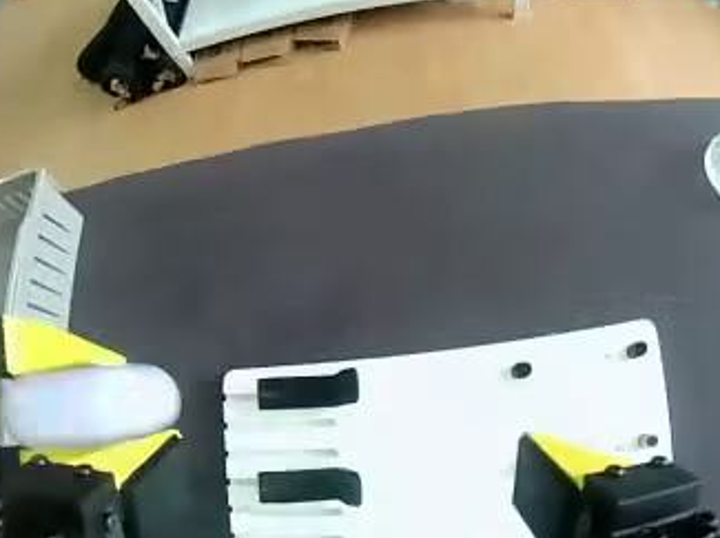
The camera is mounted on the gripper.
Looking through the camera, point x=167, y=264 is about 36 cm away.
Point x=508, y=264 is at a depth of 31 cm.
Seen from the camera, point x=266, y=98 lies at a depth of 137 cm.
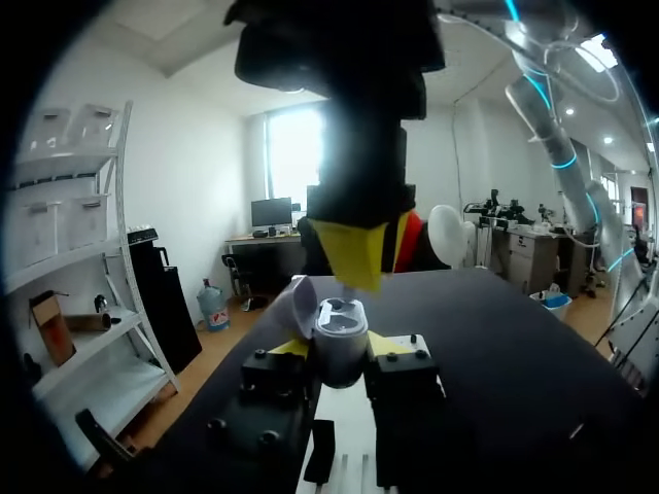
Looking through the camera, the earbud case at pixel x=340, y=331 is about 9 cm away.
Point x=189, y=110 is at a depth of 151 cm.
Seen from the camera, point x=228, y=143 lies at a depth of 227 cm.
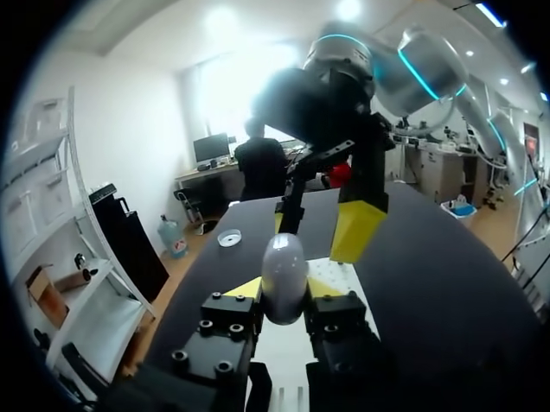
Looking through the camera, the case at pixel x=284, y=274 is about 8 cm away.
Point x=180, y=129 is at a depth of 236 cm.
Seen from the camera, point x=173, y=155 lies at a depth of 222 cm.
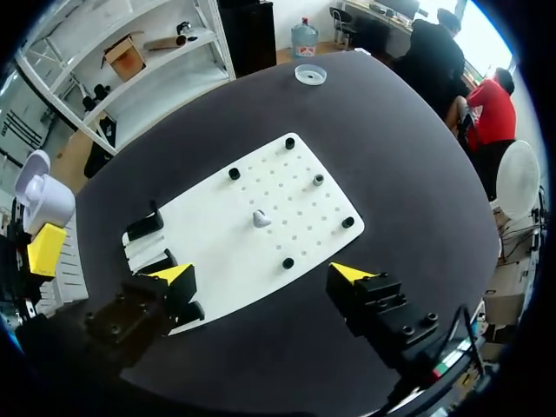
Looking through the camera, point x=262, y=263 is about 19 cm away.
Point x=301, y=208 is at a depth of 21 cm.
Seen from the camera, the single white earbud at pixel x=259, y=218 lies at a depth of 17 cm.
